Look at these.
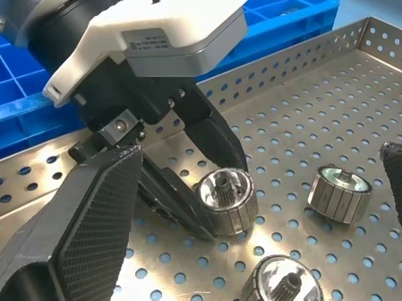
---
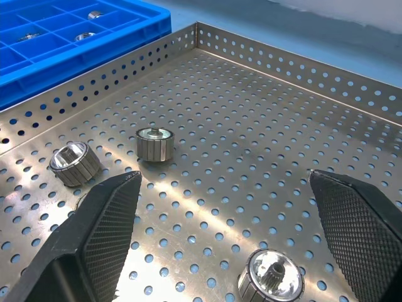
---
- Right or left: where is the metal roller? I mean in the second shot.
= left
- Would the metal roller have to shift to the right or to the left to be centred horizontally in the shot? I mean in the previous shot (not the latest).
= left
